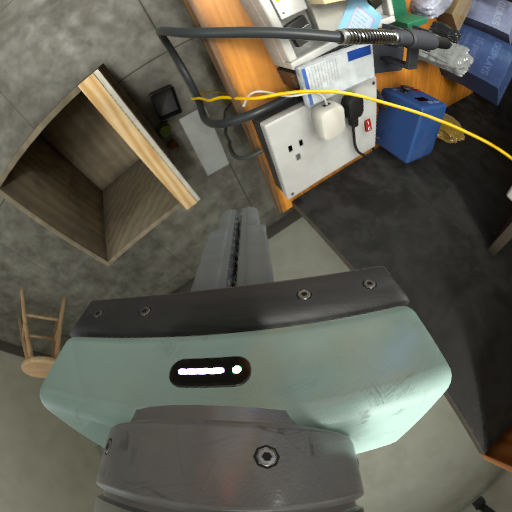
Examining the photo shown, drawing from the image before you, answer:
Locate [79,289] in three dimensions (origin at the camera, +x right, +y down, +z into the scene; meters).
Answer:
(-1.129, 0.214, 1.269)

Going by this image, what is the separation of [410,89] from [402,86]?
1.6 centimetres

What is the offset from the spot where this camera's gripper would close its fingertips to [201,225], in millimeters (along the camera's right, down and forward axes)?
(-322, -161, 1272)

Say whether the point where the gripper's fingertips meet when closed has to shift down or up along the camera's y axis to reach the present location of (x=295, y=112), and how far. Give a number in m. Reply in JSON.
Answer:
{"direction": "up", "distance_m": 0.161}

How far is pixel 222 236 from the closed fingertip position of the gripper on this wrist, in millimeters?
49

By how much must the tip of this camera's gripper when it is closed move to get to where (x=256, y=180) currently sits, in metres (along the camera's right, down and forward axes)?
(0.014, -0.424, 1.223)

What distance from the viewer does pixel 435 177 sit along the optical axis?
1.318 feet

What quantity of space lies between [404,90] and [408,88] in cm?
1.2

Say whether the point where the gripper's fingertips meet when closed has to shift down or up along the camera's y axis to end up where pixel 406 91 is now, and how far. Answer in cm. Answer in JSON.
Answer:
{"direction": "up", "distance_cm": 28.9}

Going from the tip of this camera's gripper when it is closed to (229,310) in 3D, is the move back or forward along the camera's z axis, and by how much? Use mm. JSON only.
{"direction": "back", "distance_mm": 116}

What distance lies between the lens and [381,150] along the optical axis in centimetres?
47.3

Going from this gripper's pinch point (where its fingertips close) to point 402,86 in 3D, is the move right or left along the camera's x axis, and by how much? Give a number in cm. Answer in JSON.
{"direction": "right", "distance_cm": 28.8}

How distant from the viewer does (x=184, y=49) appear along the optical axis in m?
0.68

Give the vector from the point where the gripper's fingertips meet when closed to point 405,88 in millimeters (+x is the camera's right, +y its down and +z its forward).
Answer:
(291, -290, 138)

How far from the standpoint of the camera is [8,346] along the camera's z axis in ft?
3.68

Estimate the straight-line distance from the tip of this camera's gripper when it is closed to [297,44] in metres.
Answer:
0.23

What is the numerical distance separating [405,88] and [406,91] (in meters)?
0.01

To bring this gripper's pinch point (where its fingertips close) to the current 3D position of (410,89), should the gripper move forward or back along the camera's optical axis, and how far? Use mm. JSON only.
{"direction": "forward", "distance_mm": 135}

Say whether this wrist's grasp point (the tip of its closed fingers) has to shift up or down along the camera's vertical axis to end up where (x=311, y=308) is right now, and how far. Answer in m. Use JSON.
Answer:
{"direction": "down", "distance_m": 0.039}

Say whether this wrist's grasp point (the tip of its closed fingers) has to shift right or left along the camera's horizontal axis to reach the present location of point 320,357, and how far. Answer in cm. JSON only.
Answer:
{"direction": "right", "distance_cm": 2.5}
